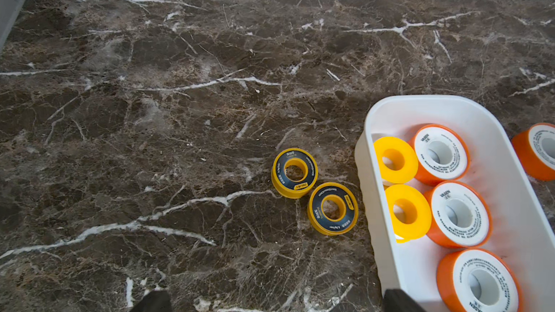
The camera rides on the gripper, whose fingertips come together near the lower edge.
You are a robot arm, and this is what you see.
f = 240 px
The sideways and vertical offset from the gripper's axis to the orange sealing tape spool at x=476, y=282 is 22.2 centimetres right and 14.1 centimetres down.
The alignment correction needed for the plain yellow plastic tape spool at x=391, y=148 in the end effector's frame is 14.4 centimetres right and 3.1 centimetres down.
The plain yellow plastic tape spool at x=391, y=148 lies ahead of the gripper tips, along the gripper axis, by 21.2 centimetres.
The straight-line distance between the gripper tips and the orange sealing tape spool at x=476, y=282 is 28.9 centimetres.
